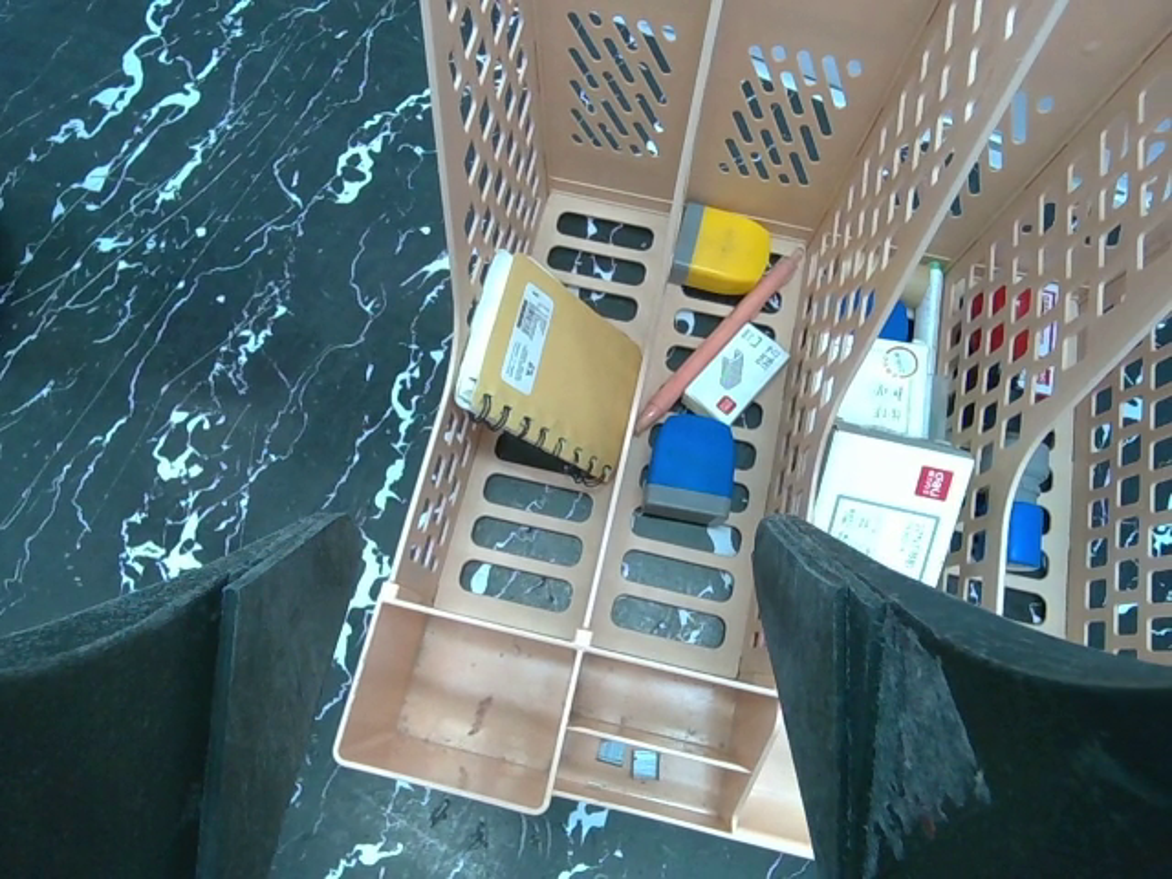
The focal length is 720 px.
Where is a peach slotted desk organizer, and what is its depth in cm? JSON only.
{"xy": [986, 136], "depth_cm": 19.6}
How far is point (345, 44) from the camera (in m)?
0.473
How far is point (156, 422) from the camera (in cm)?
39.9
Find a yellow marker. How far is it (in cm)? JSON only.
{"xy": [722, 248], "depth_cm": 39.9}
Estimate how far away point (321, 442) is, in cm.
39.6
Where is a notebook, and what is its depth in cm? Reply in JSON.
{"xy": [546, 374], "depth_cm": 34.2}
